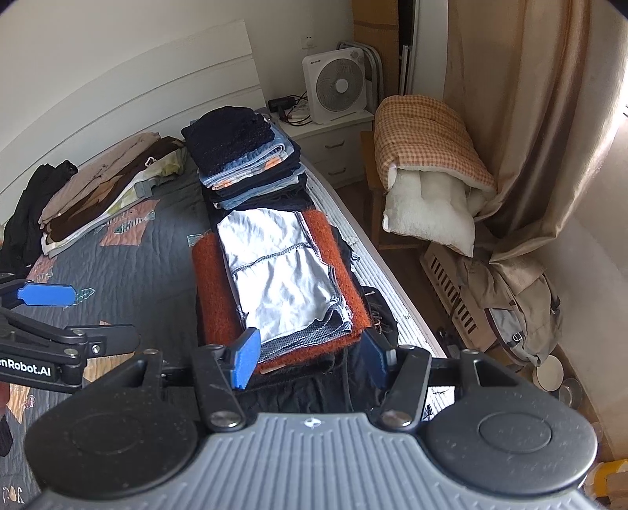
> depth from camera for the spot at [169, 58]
94.6 centimetres
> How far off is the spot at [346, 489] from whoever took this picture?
3.6 centimetres
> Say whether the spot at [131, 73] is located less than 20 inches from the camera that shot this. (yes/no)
No
